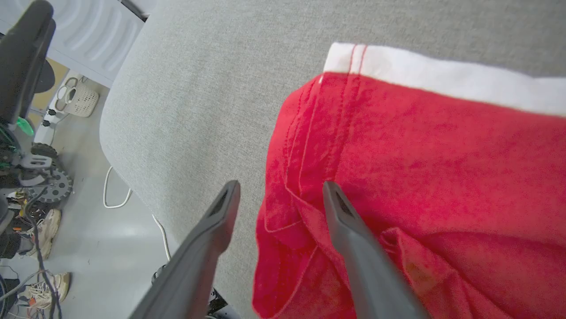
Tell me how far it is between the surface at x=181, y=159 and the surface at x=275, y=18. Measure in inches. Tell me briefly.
Approximately 6.5 inches.
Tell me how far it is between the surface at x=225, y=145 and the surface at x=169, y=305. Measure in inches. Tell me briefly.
Approximately 5.9 inches.
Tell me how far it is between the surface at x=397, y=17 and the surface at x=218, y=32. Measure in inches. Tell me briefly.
Approximately 7.3 inches.
